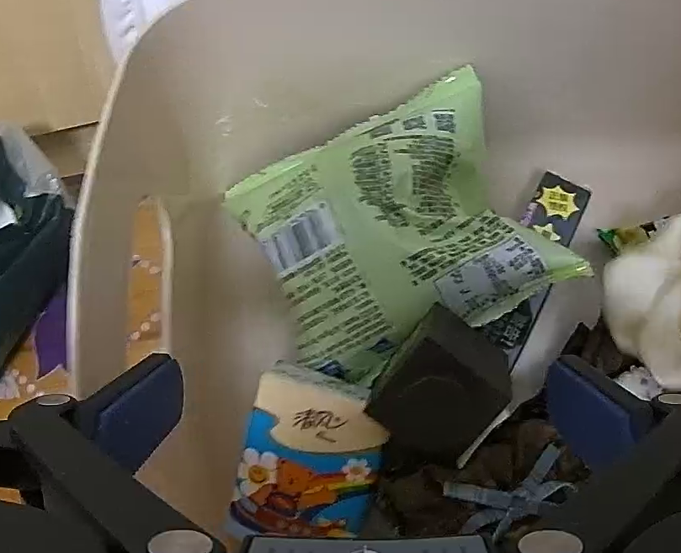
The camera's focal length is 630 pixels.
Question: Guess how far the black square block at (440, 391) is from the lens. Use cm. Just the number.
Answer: 17.3

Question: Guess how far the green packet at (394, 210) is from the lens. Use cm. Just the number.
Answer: 21.5

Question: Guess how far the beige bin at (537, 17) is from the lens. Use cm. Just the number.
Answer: 22.6

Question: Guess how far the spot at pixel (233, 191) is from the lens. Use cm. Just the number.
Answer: 27.3

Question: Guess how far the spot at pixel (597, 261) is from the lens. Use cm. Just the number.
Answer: 26.9

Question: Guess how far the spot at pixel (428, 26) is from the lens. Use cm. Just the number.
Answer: 22.7

